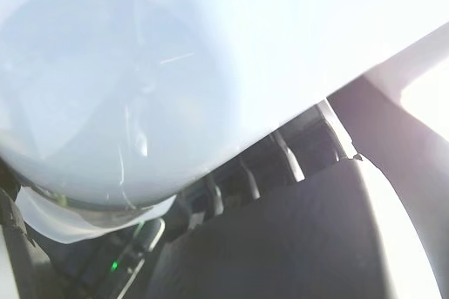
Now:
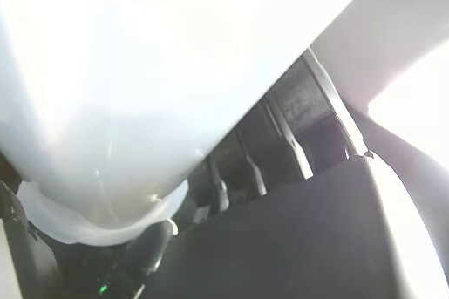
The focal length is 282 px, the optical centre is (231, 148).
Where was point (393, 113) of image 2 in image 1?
[426, 104]
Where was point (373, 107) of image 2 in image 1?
[407, 95]
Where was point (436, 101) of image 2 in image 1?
out of view
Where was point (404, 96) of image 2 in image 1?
[440, 85]
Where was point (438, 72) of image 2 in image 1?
out of view
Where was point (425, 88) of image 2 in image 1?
out of view
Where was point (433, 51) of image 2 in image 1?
out of view
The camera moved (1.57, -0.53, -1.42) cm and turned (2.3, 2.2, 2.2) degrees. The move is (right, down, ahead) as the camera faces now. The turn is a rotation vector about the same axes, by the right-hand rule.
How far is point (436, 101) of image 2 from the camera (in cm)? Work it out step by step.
In image 1: out of view, so can't triangulate
Depth by eye ≈ 42.7 cm
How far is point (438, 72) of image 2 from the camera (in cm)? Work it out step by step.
In image 1: out of view, so can't triangulate
Depth by eye ≈ 40.8 cm
